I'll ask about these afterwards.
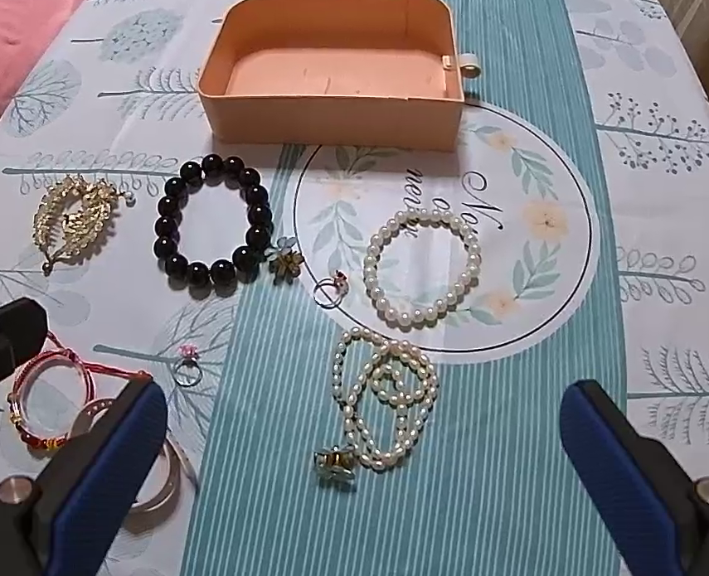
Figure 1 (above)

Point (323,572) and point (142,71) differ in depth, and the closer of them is point (323,572).
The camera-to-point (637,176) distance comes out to 32.8 centimetres.
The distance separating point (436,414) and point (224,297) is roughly 13.9 centimetres.
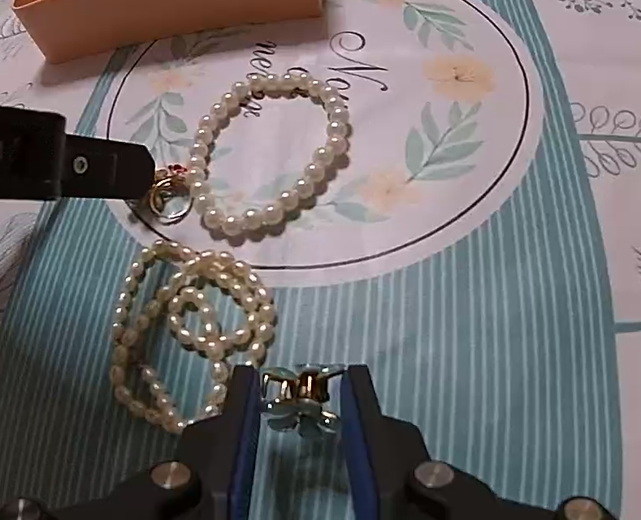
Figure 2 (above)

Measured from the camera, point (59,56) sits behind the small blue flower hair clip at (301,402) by 12.9 centimetres.
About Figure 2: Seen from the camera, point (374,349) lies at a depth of 15.3 centimetres.
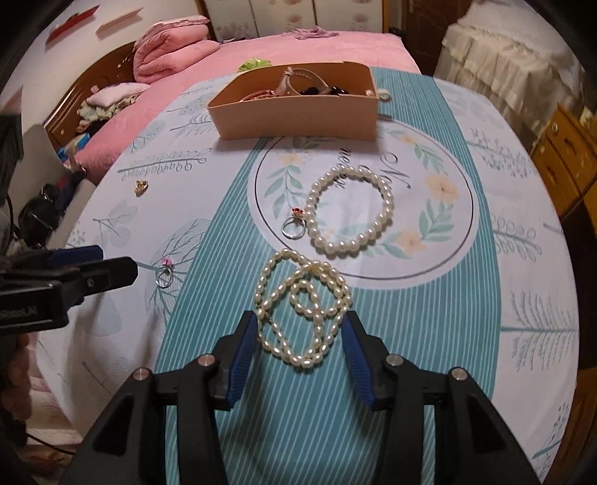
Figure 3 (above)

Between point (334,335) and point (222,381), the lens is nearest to point (222,381).
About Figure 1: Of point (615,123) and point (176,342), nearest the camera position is point (176,342).
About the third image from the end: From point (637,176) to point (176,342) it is 33.7 centimetres.
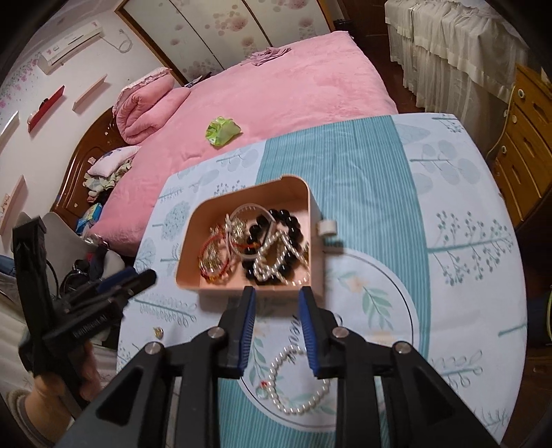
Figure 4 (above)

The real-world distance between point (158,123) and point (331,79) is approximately 142.5 centimetres.
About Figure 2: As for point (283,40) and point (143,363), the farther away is point (283,40).
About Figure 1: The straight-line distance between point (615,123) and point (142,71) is 40.4 centimetres.
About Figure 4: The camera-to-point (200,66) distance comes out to 197.0 centimetres.
